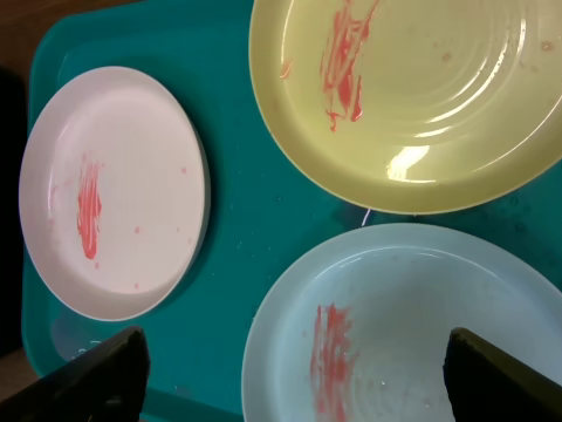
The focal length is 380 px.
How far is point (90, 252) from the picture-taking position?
31.3 cm

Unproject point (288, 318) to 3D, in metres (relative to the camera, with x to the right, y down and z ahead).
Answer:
(0.005, 0.066, 0.233)

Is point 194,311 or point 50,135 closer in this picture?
point 194,311

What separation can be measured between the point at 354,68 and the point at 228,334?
19.0 cm

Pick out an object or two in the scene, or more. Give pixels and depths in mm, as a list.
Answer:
- light blue plate (427,340): 205 mm

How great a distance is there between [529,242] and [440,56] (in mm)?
107

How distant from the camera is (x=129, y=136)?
0.965 feet

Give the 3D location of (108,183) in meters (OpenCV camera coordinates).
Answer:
(-0.136, -0.022, 0.304)

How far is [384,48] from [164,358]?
25.9cm

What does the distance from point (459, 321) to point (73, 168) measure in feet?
1.01

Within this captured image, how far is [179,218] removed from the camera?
10.82 inches

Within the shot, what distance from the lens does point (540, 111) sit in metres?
0.18

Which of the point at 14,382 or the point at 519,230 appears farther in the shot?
the point at 14,382

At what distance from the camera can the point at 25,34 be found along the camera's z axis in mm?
351

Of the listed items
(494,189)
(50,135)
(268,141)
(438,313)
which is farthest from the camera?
(50,135)

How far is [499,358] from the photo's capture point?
7.2 centimetres

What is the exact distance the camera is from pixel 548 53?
0.578 ft

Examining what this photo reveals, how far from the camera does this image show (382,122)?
21.3 centimetres
